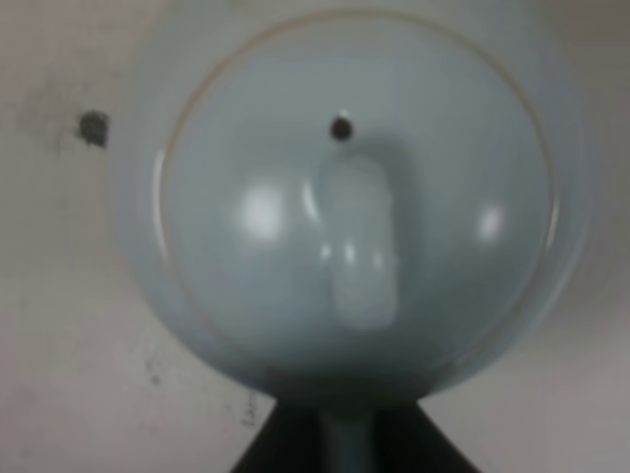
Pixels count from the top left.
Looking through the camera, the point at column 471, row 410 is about seventeen centimetres away.
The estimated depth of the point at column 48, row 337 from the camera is seventeen centimetres.
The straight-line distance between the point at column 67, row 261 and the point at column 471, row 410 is twelve centimetres.
